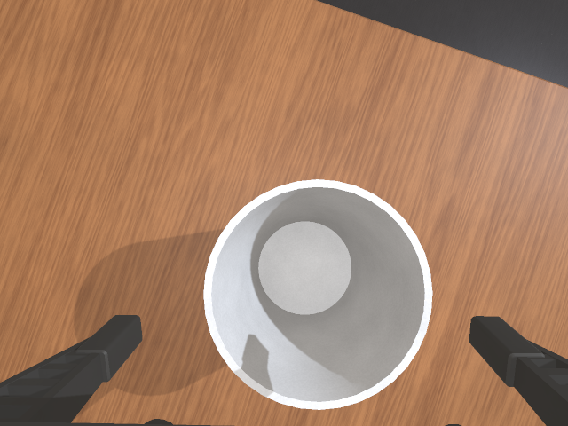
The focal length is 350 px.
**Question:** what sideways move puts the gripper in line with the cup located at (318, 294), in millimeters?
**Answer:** Right by 11 millimeters

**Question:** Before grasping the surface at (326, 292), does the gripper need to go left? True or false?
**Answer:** False

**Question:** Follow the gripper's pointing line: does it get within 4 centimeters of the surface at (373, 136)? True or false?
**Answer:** False

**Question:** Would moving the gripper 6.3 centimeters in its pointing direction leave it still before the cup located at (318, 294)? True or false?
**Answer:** True

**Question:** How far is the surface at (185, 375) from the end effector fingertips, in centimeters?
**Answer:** 14.2 centimeters

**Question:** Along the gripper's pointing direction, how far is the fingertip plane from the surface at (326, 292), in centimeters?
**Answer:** 10.3 centimeters

